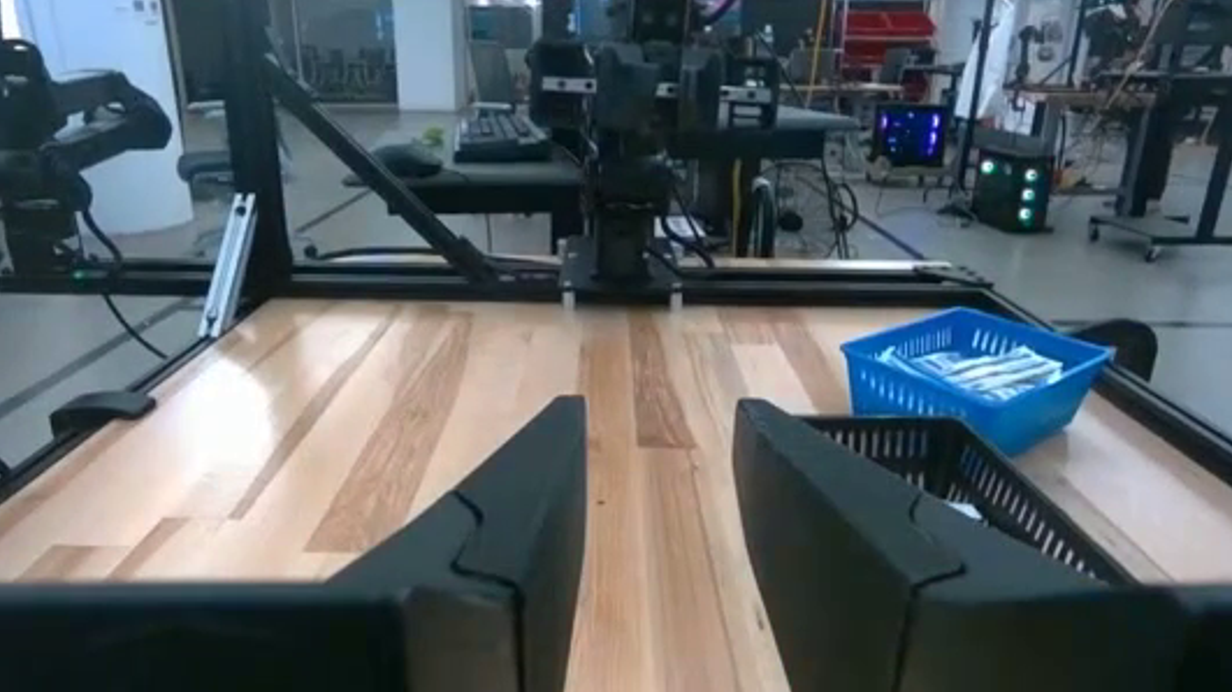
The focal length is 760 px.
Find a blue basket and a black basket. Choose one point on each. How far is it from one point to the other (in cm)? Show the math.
Blue basket: at (1015, 421), depth ≈ 44.2 cm
Black basket: at (926, 449), depth ≈ 41.7 cm
Gap across the image ≈ 6.5 cm
Depth gap = 44.2 - 41.7 = 2.5 cm
Straight-line distance = √(gap across the image² + depth gap²) = √(6.5² + 2.5²) = 7.0 cm
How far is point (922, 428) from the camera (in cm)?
41.5
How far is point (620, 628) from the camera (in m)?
0.331
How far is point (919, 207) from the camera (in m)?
4.431
